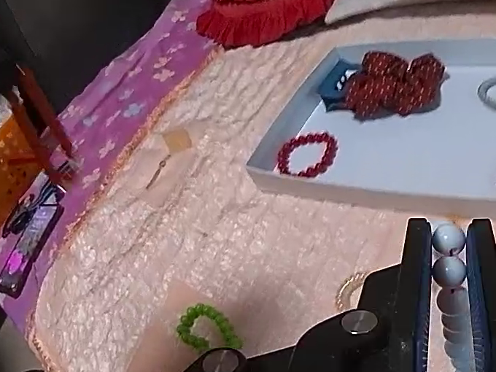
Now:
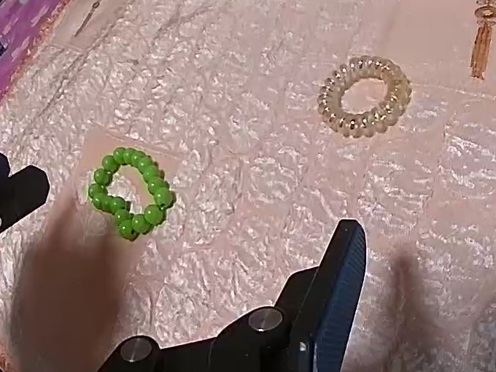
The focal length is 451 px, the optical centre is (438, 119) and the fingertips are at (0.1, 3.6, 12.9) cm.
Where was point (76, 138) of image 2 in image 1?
[161, 285]
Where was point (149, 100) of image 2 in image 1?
[218, 270]
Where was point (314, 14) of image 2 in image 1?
[335, 228]
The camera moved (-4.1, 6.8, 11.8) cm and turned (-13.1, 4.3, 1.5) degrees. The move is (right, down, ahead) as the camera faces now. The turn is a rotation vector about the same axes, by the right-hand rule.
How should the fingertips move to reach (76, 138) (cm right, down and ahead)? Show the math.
Match in image 1: (161, 285)
Lens distortion: too large to triangulate
Depth by eye ~ 22.4 cm
Right of the camera ~ -23.6 cm
Down from the camera ~ 1.3 cm
Offset = (right, down, depth) - fingertips = (-23.6, 1.3, 22.4) - (0.1, 3.6, 12.9) = (-23.7, -2.3, 9.5) cm
Between the fingers? no
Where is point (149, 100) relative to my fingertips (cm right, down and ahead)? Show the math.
Match in image 1: (218, 270)
Lens distortion: too large to triangulate
Depth by eye ~ 22.9 cm
Right of the camera ~ -17.2 cm
Down from the camera ~ -1.1 cm
Offset = (right, down, depth) - fingertips = (-17.2, -1.1, 22.9) - (0.1, 3.6, 12.9) = (-17.3, -4.7, 10.0) cm
Between the fingers? no
